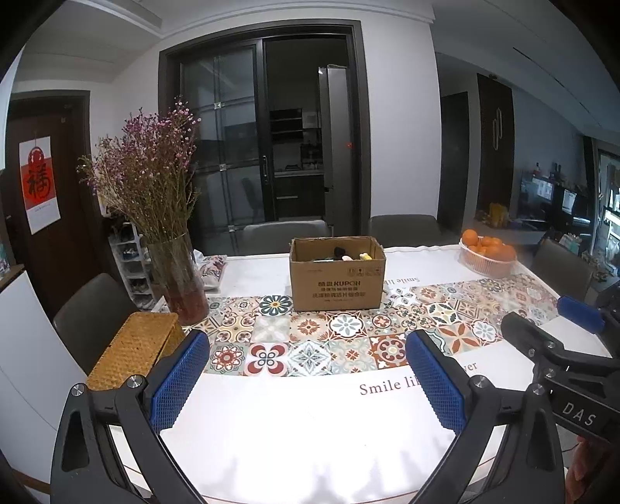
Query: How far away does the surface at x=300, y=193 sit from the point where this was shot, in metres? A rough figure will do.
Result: approx. 3.53 metres
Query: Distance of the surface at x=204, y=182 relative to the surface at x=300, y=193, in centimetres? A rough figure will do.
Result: approx. 200 centimetres
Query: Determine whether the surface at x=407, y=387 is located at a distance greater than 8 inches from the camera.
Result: yes
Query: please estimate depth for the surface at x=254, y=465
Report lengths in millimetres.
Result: approx. 270 millimetres
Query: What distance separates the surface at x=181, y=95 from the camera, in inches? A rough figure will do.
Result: approx. 53 inches
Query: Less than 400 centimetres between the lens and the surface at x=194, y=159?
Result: yes
